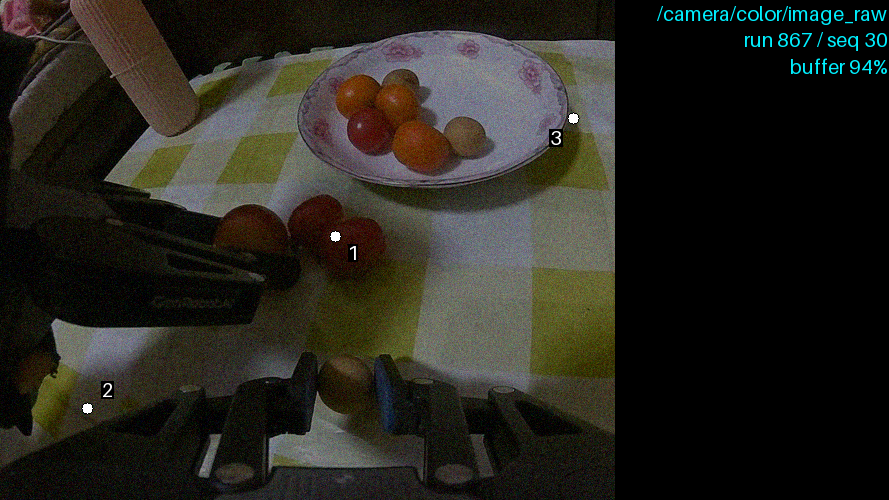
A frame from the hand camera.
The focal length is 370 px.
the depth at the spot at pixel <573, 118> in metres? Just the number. 0.21
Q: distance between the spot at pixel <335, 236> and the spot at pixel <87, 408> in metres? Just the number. 0.20
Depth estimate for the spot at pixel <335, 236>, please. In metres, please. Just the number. 0.19
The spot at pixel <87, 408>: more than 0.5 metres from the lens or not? No
